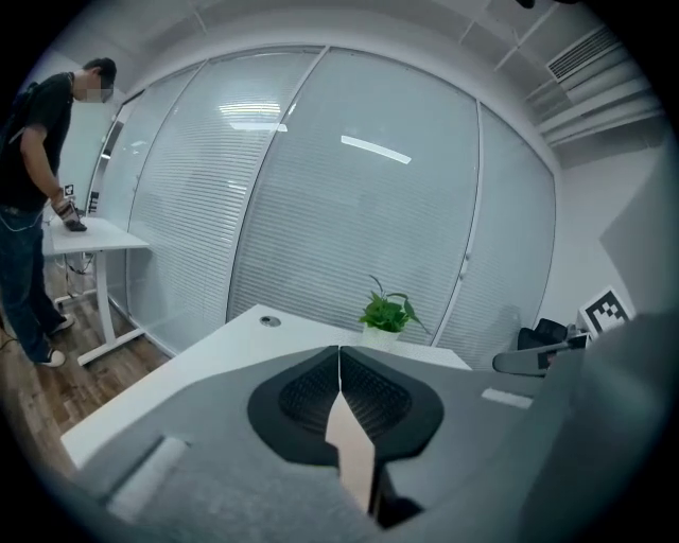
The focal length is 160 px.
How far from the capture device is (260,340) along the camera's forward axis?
35.9 cm

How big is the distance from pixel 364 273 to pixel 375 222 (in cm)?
23.1

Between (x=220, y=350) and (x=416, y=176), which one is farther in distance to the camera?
(x=416, y=176)

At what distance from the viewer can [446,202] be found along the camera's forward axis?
0.670 m

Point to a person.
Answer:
[32,192]

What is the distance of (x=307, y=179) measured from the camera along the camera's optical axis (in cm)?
65.6

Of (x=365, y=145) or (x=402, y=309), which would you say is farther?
(x=365, y=145)

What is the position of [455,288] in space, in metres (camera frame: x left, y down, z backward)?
(-0.589, 0.099, -0.708)

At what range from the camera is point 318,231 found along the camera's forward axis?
68.4cm

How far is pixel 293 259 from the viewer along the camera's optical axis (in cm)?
69.7

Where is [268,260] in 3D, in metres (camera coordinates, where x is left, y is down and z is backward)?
(0.323, -0.042, -0.696)

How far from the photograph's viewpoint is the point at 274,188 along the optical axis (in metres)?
0.657

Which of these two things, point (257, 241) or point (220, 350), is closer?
point (220, 350)

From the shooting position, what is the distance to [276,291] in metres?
0.713

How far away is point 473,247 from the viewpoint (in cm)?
69.3

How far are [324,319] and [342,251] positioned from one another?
12.85 inches

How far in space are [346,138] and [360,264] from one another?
606 mm

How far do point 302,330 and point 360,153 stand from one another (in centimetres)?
77.6
